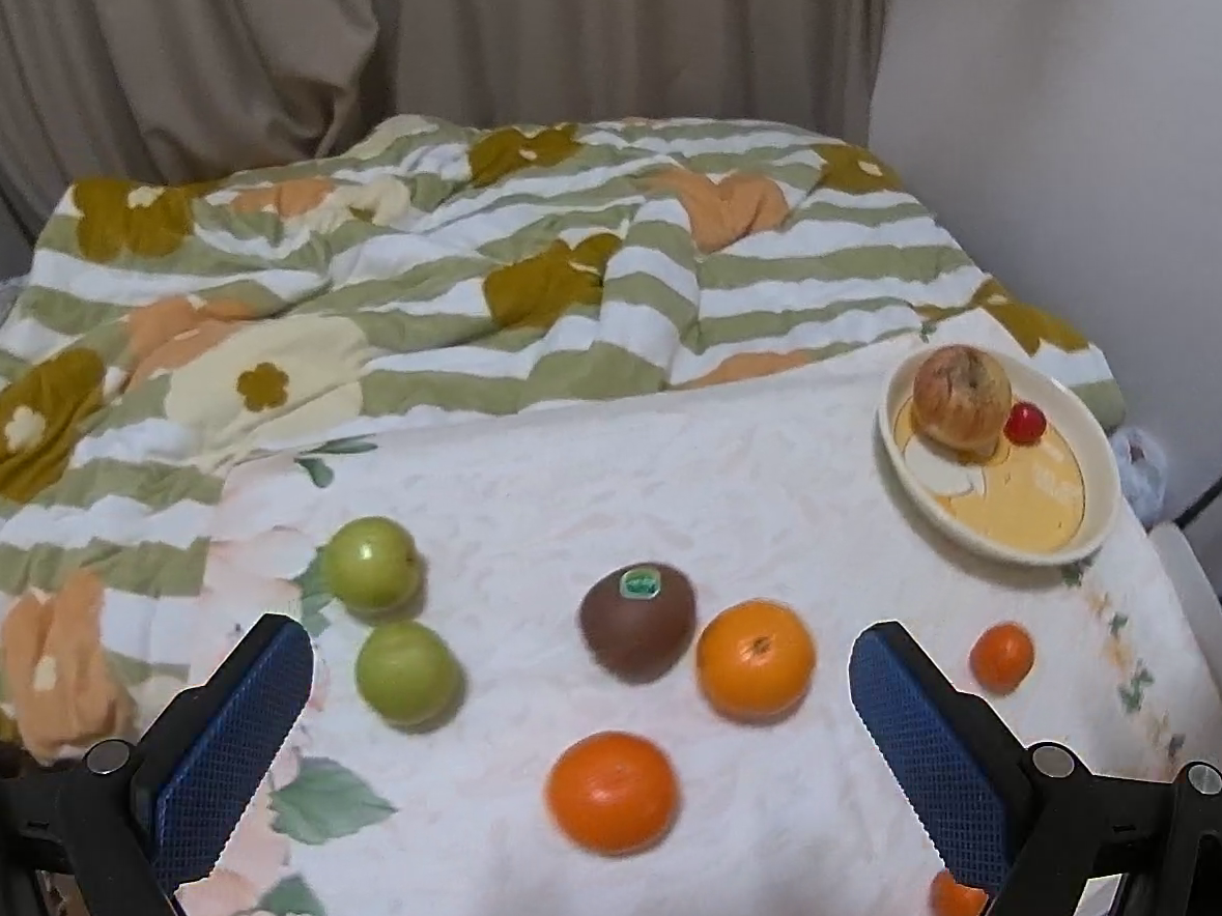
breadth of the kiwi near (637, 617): 6.2 cm.
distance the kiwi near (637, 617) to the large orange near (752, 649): 5.8 cm.
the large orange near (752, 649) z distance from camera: 27.8 cm.
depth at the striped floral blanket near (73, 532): 59.3 cm.
